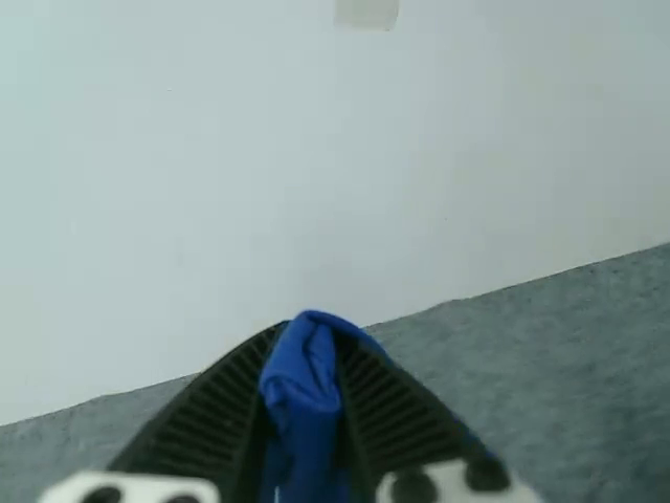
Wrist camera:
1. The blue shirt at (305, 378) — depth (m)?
~0.105 m
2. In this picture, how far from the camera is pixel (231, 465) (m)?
~0.082 m
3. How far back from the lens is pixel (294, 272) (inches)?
~20.1 in
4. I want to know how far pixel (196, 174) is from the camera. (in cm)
~42.7 cm
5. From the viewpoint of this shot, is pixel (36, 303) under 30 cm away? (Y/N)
N
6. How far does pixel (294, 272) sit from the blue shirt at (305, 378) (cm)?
~40.8 cm
